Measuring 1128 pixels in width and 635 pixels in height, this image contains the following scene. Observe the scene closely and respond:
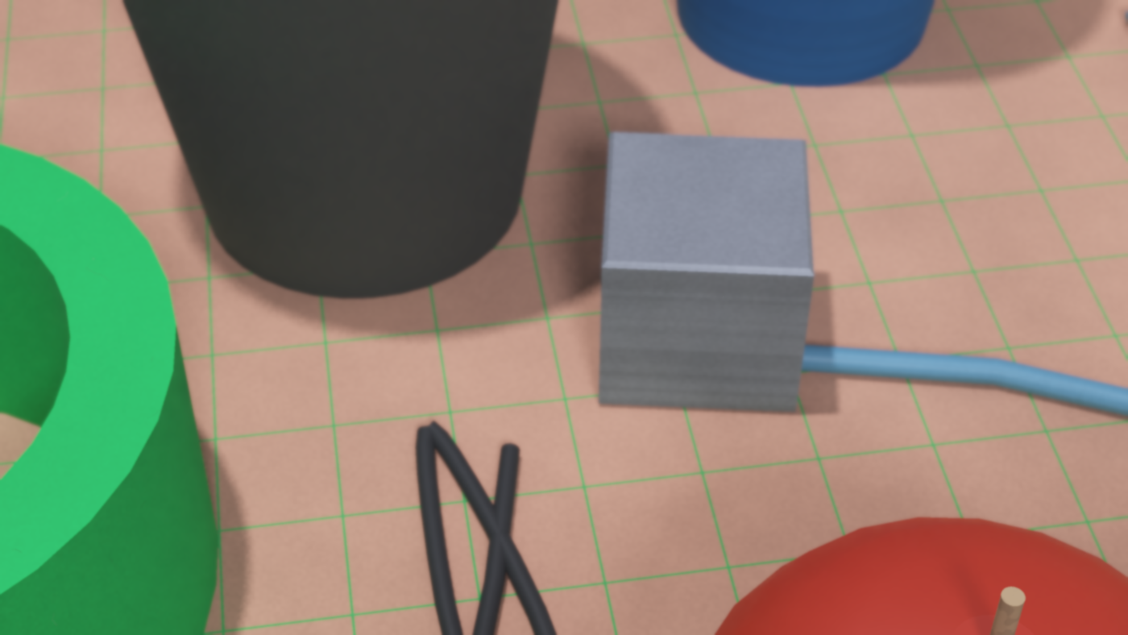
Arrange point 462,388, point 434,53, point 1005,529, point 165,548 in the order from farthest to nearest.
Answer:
point 462,388 > point 434,53 > point 165,548 > point 1005,529

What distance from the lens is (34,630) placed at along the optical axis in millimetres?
240

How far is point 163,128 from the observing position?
0.371 meters

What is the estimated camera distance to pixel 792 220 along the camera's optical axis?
0.303 m

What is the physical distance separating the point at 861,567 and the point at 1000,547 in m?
0.016

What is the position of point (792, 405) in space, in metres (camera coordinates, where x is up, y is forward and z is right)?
(-0.015, 0.317, 0.038)

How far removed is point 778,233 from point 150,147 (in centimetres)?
13.4

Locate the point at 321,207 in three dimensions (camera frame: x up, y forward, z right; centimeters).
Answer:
(1.8, 31.7, -4.1)

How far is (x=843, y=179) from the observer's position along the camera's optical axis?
0.361m

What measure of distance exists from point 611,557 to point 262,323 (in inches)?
3.13

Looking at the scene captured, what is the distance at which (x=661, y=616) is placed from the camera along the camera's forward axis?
11.37 inches

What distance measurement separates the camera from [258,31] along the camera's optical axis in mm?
285

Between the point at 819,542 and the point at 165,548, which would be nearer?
the point at 165,548

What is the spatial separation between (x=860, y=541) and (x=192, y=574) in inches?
4.07

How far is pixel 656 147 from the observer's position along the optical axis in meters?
0.316

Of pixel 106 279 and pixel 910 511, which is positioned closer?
pixel 106 279

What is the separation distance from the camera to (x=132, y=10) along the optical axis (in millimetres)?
303
